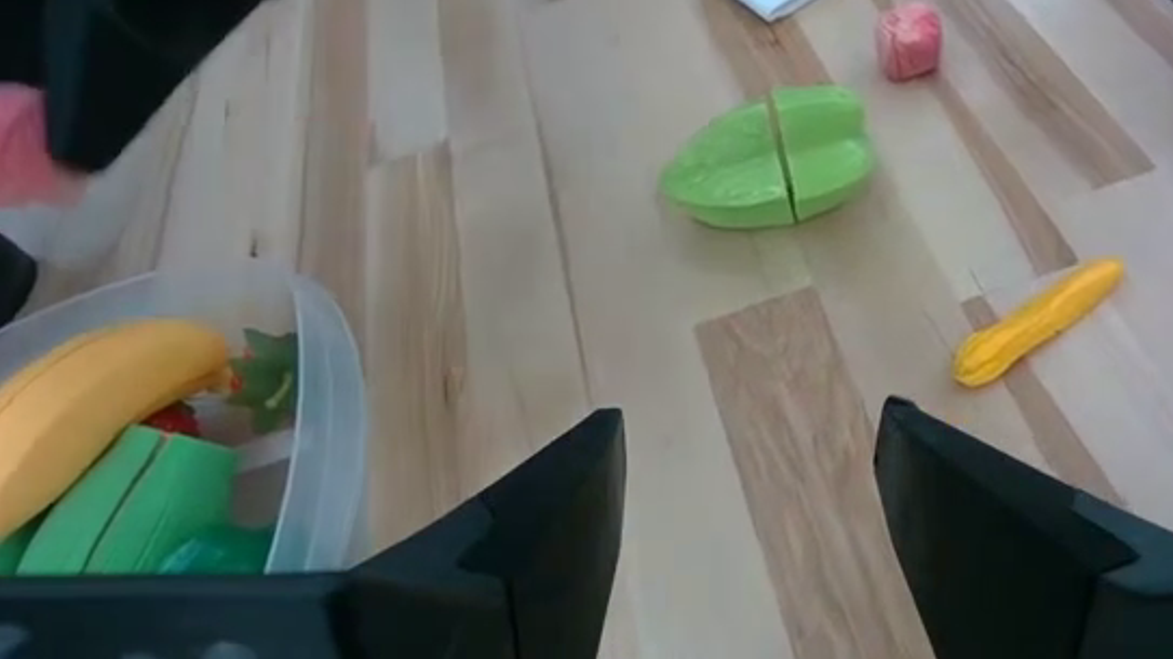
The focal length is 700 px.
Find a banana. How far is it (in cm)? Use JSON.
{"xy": [128, 368], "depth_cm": 22.6}
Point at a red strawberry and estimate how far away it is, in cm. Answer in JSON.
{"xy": [171, 422], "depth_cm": 24.3}
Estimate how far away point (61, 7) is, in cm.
15.8
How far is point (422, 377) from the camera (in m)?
0.27
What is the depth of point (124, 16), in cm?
16.3
